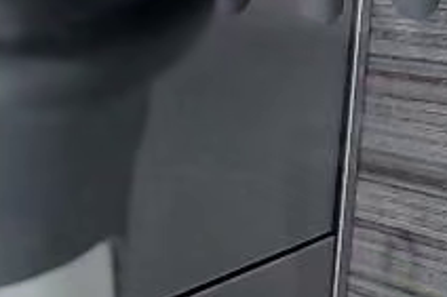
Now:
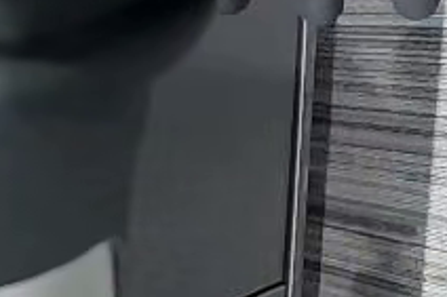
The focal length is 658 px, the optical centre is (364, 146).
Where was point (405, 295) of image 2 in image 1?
[442, 251]
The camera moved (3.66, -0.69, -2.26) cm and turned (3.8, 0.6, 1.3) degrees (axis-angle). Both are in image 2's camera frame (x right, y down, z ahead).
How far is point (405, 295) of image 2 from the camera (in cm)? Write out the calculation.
In image 1: (442, 251)
Lens distortion: small
Without the rotation = (442, 251) rotated by (-3.8, -0.6, -1.3) degrees = (439, 294)
Shift in x = 439 - 405 = 34 px
Pixels from centre = 439 - 364 = 75 px
Depth = (focal length * move right - pixels from centre * move ahead) / shift = (658 * 3.66 - 75 * (-2.26)) / 34 = (2408.28 - (-169.5)) / 34 = 2577.78 / 34 = 75.8 cm
